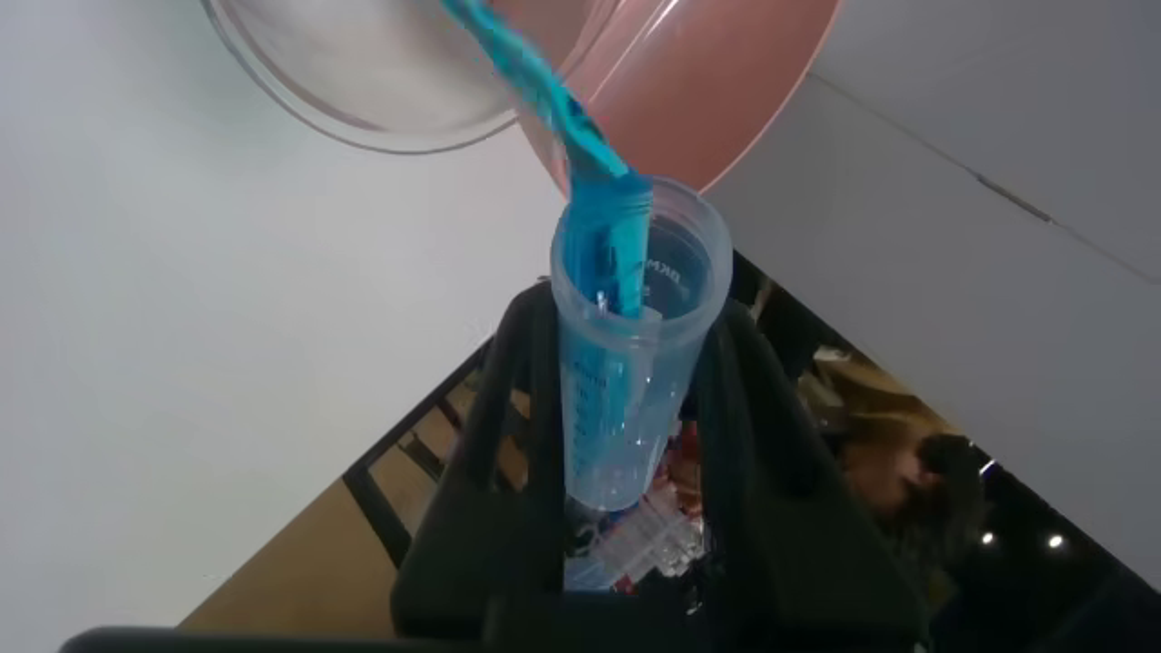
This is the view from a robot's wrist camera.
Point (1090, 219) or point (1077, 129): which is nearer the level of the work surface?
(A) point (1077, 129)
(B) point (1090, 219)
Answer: A
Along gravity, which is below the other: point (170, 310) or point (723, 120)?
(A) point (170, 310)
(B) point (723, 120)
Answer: A
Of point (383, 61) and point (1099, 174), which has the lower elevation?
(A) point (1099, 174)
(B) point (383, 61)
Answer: B
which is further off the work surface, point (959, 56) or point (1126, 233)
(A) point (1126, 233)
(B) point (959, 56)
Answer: A
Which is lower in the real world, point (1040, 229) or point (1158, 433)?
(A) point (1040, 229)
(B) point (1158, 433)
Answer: A
